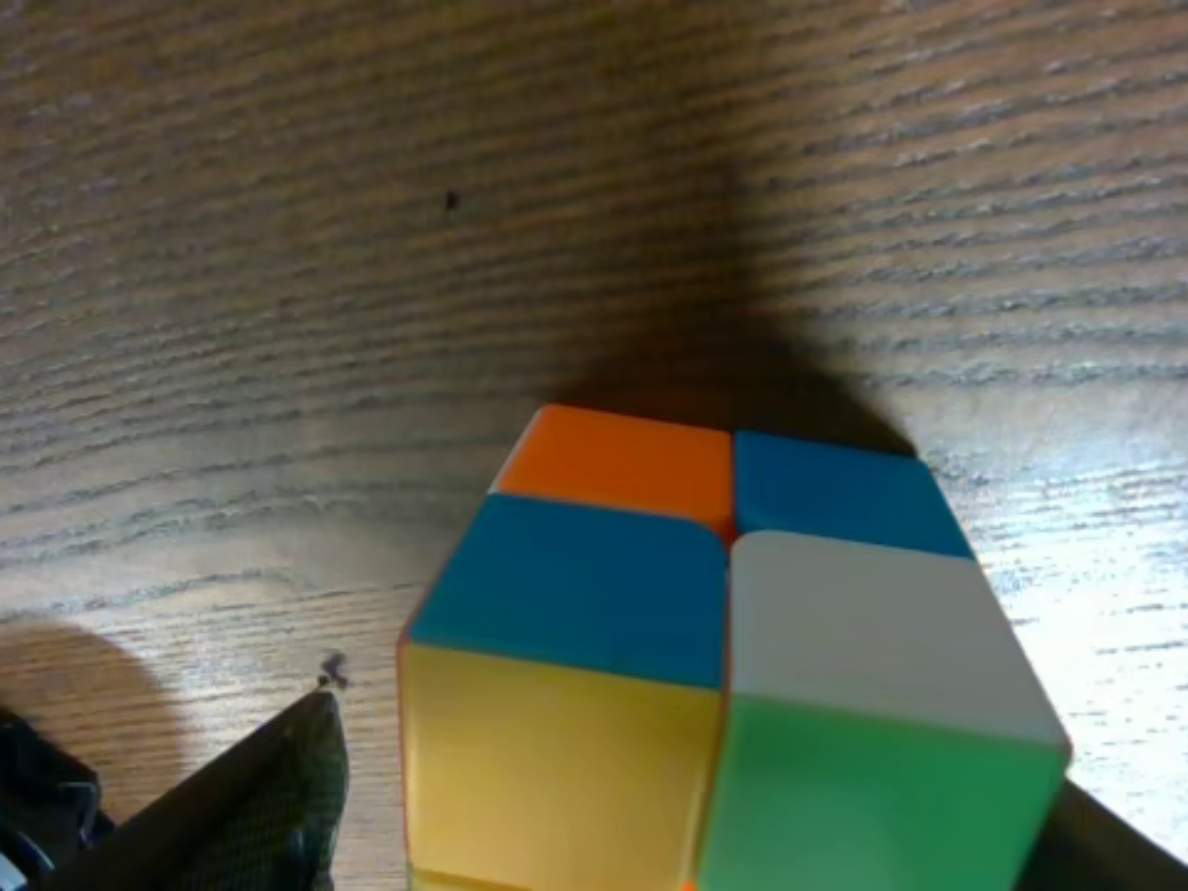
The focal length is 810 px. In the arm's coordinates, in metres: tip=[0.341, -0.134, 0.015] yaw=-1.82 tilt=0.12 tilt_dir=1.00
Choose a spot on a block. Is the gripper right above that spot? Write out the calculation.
Block: pixel (597, 459)
Where the gripper would land: (624, 612)
Error right in the image ≈ -0.003 m
Error up in the image ≈ 0.030 m
Image right, in the arm's axes = (cos(yaw), sin(yaw)) = (cos(-1.82), sin(-1.82)) = (-0.247, -0.969)
Image up, in the arm's axes = (-sin(yaw), cos(yaw)) = (0.969, -0.247)
Move = error right · image right + error up · image up = -0.003 · (-0.247, -0.969) + 0.030 · (0.969, -0.247) = (0.030, -0.005) m
New position = tip + move = (0.341, -0.134) + (0.030, -0.005) = (0.371, -0.139) m
Distance to move = √(0.030² + (-0.005)²) = 0.030 m
Lined up (within 0.02 m)? 0.030 ≥ 0.02, so no
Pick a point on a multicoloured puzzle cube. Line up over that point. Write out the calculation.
Multicoloured puzzle cube: pixel (728, 709)
Where the gripper would land: (624, 612)
Error right in the image ≈ 0.012 m
Error up in the image ≈ 0.025 m (as if seen from straight overhead; perspective puts the point's pixel below the landing spot)
Image right, in the arm's axes = (cos(yaw), sin(yaw)) = (cos(-1.82), sin(-1.82)) = (-0.247, -0.969)
Image up, in the arm's axes = (-sin(yaw), cos(yaw)) = (0.969, -0.247)
Move = error right · image right + error up · image up = 0.012 · (-0.247, -0.969) + 0.025 · (0.969, -0.247) = (0.021, -0.018) m
New position = tip + move = (0.341, -0.134) + (0.021, -0.018) = (0.362, -0.152) m
Distance to move = √(0.021² + (-0.018)²) = 0.028 m
Lined up before the move (within 0.02 m)? 0.028 ≥ 0.02, so no
